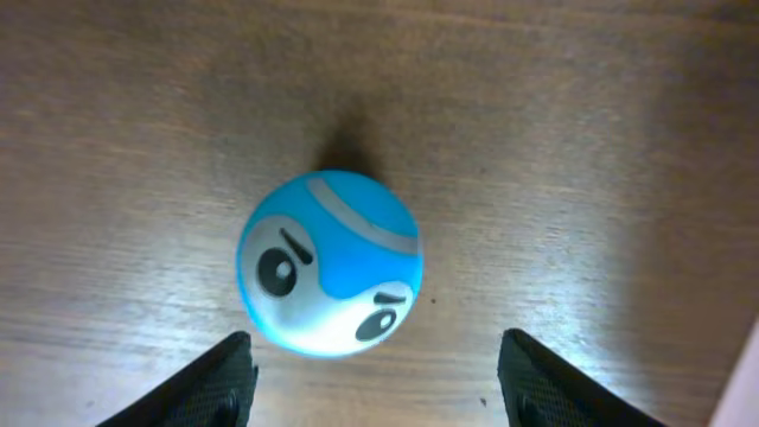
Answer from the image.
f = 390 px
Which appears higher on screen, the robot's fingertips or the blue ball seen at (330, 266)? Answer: In the image, the blue ball seen at (330, 266) appears higher than the robot's fingertips.
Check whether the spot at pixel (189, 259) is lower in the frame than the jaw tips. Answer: No.
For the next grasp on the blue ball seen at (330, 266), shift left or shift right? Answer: Easy: left.
